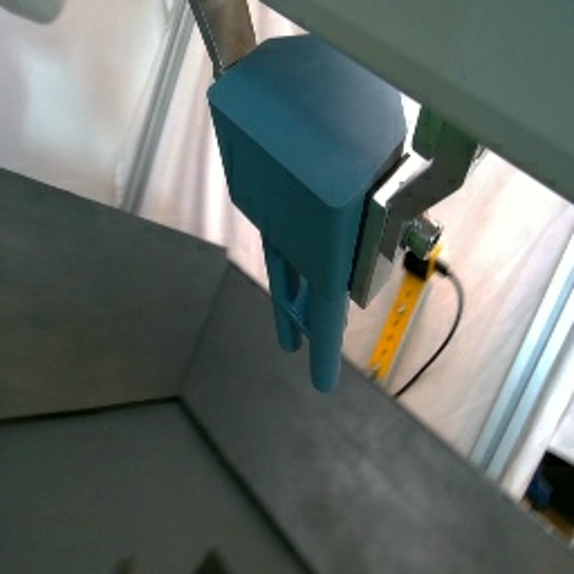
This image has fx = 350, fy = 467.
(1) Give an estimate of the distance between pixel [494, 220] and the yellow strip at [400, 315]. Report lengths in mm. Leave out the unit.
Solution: 178
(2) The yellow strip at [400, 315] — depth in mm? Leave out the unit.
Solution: 550
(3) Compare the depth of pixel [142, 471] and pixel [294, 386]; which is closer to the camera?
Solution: pixel [142, 471]
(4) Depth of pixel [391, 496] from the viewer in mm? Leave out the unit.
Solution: 419
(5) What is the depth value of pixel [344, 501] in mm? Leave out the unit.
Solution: 421
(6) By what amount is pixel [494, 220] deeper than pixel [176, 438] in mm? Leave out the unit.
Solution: 71
